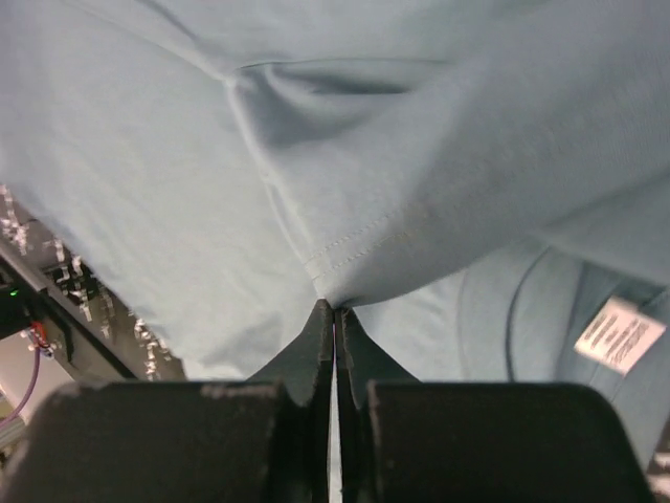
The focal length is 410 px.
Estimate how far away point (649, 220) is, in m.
0.14
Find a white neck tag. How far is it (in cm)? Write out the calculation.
Position in the image: (618, 333)
Endpoints: (601, 364), (639, 309)
Apparent span = sqrt((639 - 601)^2 + (364 - 309)^2) = 67 px
Real span ≈ 2.7 cm
Depth = focal length * real span / apparent span = 410 * 2.7 / 67 = 16.5 cm
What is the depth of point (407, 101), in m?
0.17
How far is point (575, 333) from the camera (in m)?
0.17
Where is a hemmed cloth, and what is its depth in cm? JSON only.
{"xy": [345, 157], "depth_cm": 18.1}
